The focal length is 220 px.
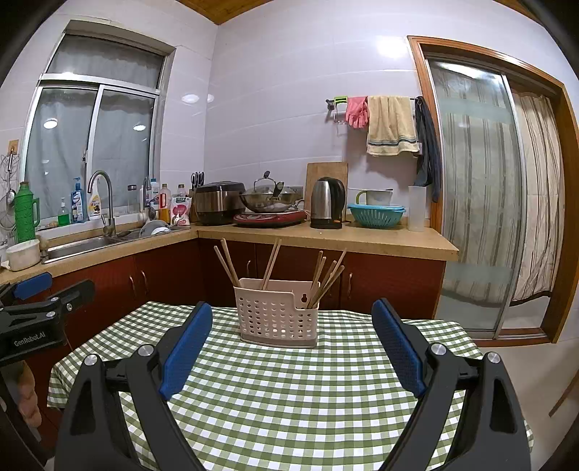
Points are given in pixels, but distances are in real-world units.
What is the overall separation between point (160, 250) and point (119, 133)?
3.734ft

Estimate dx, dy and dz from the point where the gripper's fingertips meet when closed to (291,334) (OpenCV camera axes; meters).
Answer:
(-0.002, 0.166, 0.341)

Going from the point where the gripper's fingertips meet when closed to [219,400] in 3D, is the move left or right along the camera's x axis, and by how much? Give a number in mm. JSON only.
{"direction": "left", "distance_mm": 130}

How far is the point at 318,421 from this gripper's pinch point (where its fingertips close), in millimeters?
287

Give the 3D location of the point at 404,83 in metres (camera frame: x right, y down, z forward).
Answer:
(0.685, -0.978, 0.952)

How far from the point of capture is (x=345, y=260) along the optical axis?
2.518ft

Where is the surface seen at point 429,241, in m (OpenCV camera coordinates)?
(0.521, -0.012, 0.721)

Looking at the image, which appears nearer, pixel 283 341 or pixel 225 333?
pixel 283 341

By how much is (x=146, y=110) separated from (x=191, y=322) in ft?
6.557

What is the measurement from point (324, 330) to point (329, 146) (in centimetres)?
109.8

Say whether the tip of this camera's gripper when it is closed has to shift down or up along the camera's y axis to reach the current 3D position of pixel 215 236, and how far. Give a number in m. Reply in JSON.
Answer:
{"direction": "up", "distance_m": 0.074}

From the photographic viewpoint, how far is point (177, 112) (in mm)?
1374

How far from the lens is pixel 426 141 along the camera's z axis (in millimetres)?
920

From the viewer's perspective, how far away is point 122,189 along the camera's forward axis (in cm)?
125.0

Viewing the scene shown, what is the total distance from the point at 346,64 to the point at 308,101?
1.283 ft

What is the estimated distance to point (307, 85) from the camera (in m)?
1.218

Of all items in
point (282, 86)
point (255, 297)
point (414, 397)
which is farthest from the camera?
point (282, 86)

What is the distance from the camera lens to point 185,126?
1.473 metres

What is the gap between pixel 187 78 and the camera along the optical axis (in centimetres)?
134.7

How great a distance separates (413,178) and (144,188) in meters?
1.656

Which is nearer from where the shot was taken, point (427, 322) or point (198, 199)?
point (427, 322)

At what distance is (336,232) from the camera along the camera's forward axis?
89.6cm

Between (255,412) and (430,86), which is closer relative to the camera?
(255,412)

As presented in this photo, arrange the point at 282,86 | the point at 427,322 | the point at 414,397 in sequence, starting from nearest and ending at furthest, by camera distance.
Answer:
the point at 414,397 < the point at 427,322 < the point at 282,86

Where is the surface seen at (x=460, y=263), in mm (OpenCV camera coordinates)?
(1193, 133, 1230)

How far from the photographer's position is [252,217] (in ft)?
3.453

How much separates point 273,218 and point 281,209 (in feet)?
0.398
